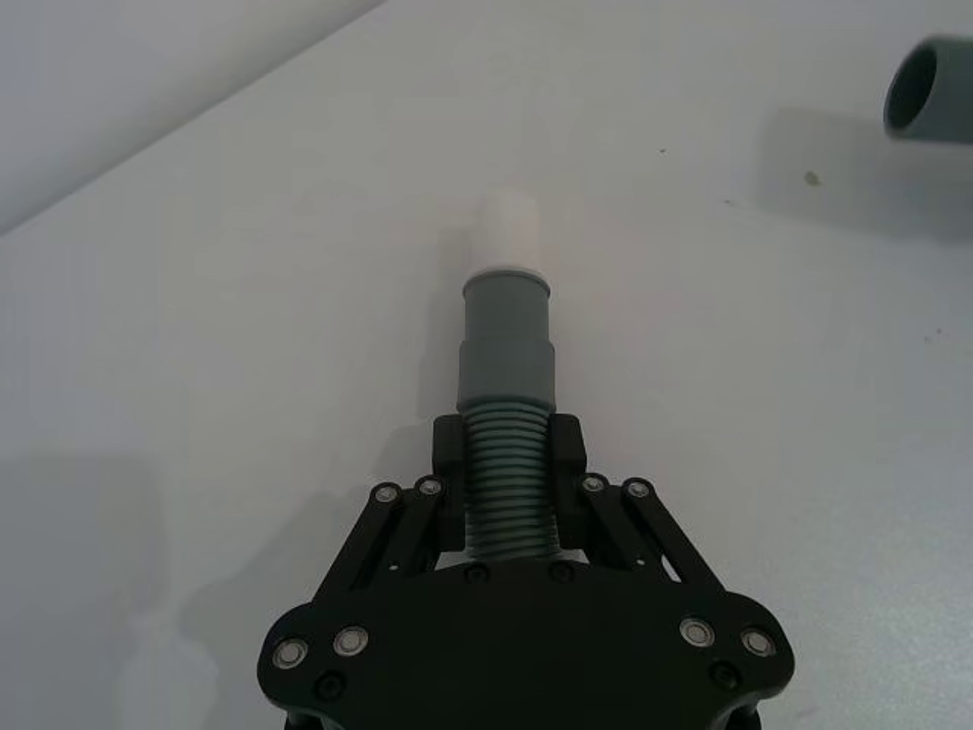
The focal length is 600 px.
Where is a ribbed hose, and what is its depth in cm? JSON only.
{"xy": [511, 517], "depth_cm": 15.0}
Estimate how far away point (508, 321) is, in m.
0.17
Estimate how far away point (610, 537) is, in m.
0.14
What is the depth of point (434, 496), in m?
0.14
